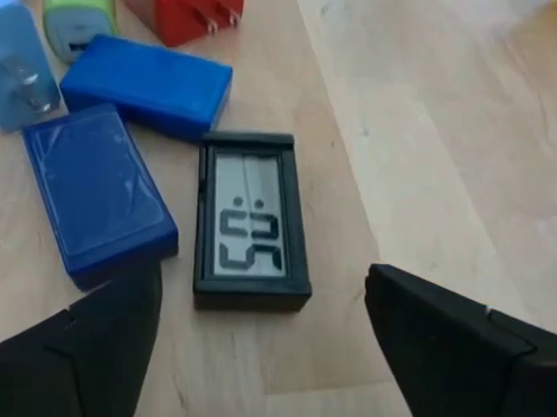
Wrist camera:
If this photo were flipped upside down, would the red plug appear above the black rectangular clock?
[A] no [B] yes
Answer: A
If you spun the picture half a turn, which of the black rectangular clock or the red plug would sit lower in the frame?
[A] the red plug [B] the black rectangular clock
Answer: A
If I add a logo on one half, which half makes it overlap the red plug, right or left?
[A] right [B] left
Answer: B
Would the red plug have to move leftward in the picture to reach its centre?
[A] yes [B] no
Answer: B
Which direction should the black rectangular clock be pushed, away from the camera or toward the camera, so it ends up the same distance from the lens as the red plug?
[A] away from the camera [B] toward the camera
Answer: A
